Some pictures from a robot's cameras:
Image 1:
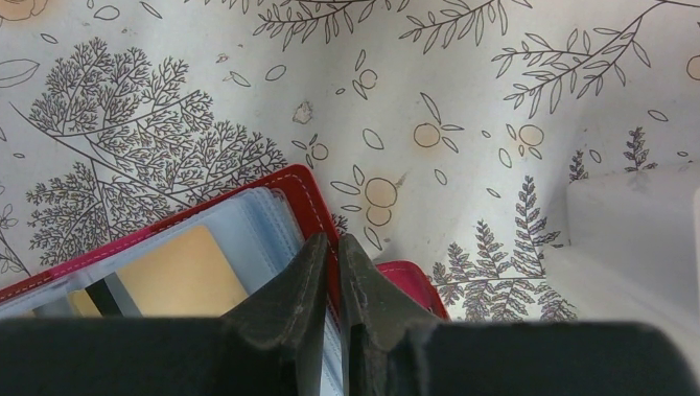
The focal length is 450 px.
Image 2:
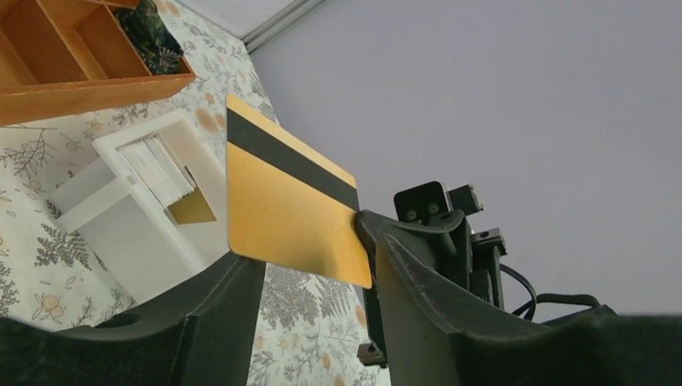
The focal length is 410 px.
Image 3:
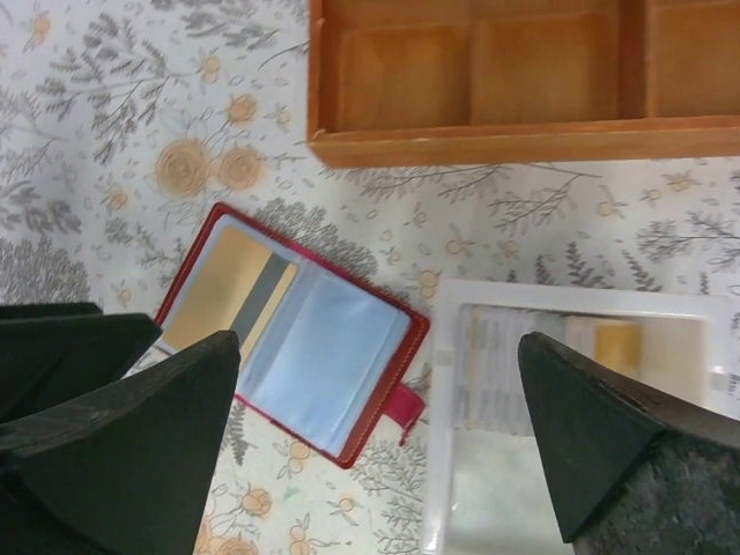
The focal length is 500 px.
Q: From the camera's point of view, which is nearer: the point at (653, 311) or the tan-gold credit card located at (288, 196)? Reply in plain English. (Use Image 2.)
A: It looks like the tan-gold credit card located at (288, 196) is nearer.
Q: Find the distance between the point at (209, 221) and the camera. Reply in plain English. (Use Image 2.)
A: Its depth is about 355 millimeters.
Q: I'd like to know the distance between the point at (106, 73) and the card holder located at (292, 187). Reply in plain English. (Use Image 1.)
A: Close to 74 millimeters.
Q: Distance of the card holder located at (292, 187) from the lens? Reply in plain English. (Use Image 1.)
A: 150 millimeters.
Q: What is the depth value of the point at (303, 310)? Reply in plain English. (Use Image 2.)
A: It's 558 millimeters away.
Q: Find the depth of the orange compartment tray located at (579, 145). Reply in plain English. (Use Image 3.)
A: That's 259 millimeters.
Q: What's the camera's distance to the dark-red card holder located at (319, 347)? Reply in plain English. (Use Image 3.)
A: I'd estimate 300 millimeters.
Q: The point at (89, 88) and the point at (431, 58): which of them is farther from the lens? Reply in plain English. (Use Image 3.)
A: Probably the point at (89, 88).
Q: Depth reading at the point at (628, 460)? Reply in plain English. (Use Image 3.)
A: Maybe 84 millimeters.
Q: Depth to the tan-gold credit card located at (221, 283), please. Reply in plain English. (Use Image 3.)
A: 313 millimeters from the camera.
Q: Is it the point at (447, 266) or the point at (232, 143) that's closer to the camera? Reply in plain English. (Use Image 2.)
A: The point at (232, 143), it seems.
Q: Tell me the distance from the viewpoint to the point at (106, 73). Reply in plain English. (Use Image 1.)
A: 147 millimeters, roughly.
